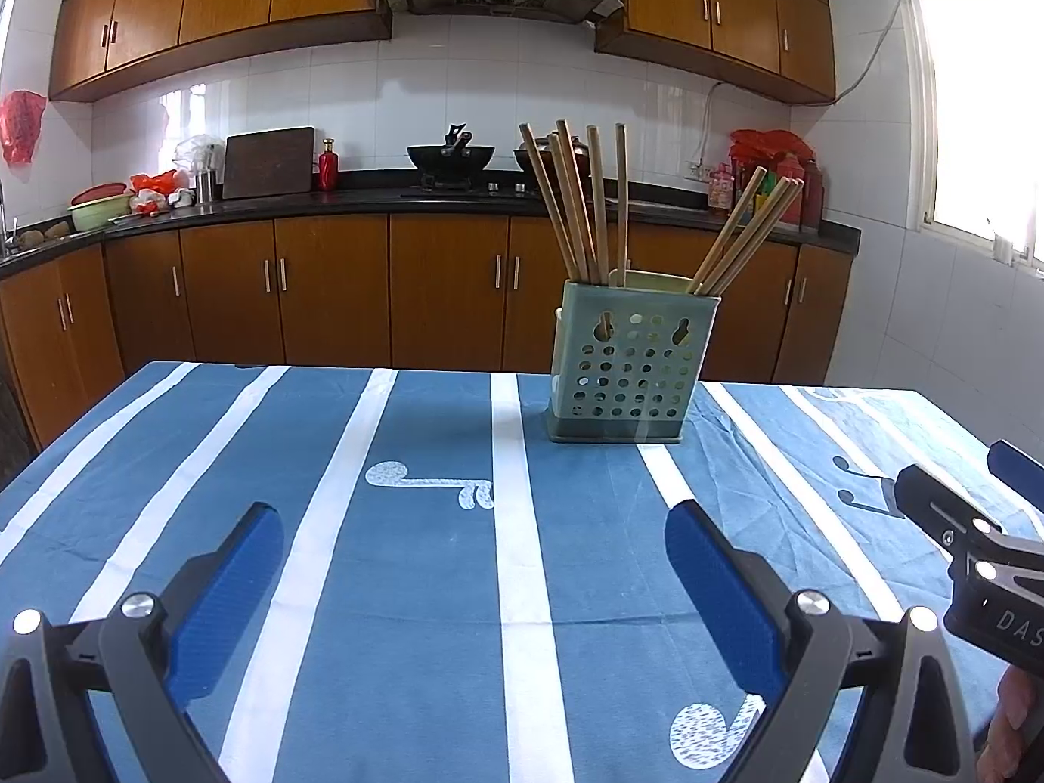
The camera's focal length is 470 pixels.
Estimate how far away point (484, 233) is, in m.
1.44
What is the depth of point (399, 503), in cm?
32.7
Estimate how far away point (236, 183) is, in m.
1.72
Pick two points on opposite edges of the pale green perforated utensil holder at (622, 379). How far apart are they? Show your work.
Actual size ≈ 15.8 cm
Edges: (622, 442), (643, 272)
Size in the image = √((643 - 622)² + (442 - 272)²) = 171 px
